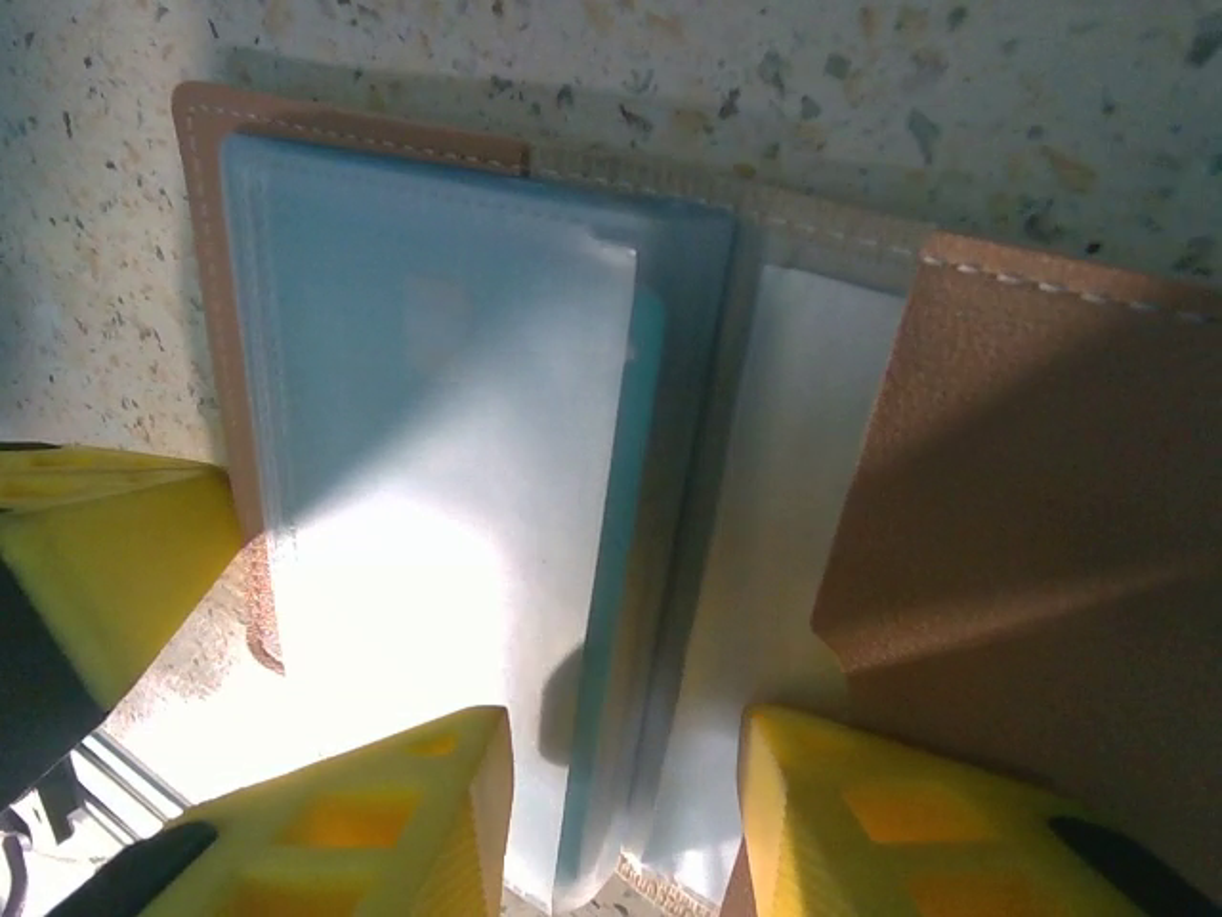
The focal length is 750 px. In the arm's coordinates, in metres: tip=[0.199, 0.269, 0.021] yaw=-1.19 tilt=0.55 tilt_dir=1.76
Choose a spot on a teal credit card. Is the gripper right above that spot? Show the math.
Teal credit card: at (615, 574)
Spot straight below the gripper: (635, 731)
Offset right in the image ≈ -0.001 m
Offset up in the image ≈ 0.023 m
Image right, in the arm's axes = (cos(yaw), sin(yaw)) = (cos(-1.19), sin(-1.19)) = (0.372, -0.928)
Image up, in the arm's axes = (-sin(yaw), cos(yaw)) = (0.928, 0.372)
Move = offset right · image right + offset up · image up = -0.001 · (0.372, -0.928) + 0.023 · (0.928, 0.372) = (0.021, 0.009) m
Target = tip + move = (0.199, 0.269) + (0.021, 0.009) = (0.220, 0.278) m
Length of the move = √(0.021² + 0.009²) = 0.023 m
Lined up (within 0.02 m)? 0.023 ≥ 0.02, so no
